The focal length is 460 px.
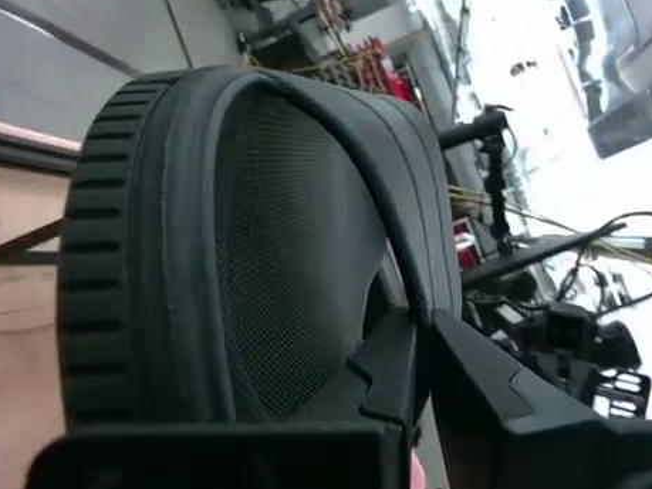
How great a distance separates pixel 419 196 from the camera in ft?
0.425

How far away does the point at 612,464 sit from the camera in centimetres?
3.3

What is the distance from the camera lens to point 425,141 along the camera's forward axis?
0.494ft

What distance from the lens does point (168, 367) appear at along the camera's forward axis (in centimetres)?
8.0

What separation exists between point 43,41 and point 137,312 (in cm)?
224.1

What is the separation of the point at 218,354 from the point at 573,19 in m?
4.306

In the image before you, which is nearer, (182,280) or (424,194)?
(182,280)

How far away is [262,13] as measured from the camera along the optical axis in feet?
14.648

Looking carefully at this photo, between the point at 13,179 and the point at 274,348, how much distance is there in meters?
0.373

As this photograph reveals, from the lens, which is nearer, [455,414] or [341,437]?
[341,437]

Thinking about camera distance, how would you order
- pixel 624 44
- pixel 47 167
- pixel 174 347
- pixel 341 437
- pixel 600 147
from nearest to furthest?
pixel 341 437 < pixel 174 347 < pixel 47 167 < pixel 624 44 < pixel 600 147

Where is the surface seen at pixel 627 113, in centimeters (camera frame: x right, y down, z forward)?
(222.1, -97.3, 316.1)

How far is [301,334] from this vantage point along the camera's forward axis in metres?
0.125

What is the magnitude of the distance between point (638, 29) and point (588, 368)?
342.8 centimetres

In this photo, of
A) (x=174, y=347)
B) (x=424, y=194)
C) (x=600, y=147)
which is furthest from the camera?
(x=600, y=147)

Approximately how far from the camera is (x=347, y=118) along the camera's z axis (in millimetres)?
109

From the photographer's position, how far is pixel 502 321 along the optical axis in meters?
0.725

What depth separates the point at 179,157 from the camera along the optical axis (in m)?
0.090

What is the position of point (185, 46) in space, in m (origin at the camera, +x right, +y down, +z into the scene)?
(-0.929, -1.325, 3.189)

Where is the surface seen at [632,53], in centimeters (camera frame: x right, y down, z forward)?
(214.2, -134.0, 298.5)

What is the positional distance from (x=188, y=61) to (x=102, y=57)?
0.970 m

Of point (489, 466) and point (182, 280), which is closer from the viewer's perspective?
point (489, 466)

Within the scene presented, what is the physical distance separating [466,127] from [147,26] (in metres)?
2.398
